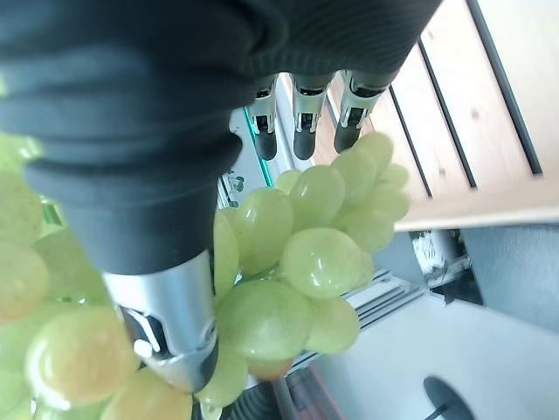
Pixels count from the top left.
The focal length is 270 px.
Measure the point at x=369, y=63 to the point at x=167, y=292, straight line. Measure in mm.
87 mm.
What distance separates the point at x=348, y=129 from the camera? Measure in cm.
16.3 cm.
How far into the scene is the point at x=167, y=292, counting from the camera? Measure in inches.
2.6 in.
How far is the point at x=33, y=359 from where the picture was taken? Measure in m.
0.079 m.
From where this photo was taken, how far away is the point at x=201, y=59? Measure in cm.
4.7 cm.
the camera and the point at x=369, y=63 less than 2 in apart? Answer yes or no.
No.
